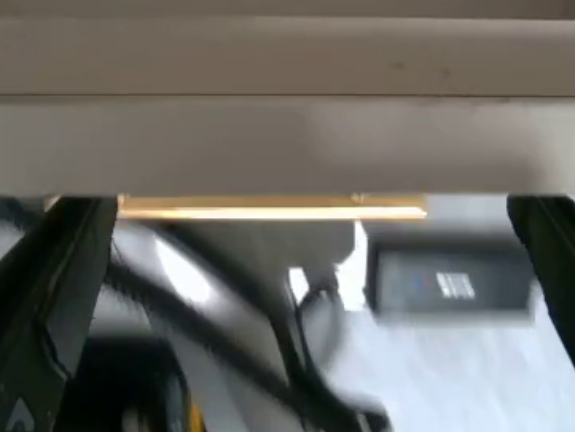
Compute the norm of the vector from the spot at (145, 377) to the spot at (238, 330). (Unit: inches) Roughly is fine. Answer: 4
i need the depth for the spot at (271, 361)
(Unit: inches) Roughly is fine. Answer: 17
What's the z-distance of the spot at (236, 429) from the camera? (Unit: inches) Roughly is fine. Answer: 18
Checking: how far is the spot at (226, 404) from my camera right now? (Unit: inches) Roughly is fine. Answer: 18
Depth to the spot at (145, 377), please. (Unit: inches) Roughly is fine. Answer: 18
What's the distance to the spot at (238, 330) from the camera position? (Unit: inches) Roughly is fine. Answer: 17
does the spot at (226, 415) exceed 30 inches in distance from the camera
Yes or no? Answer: No
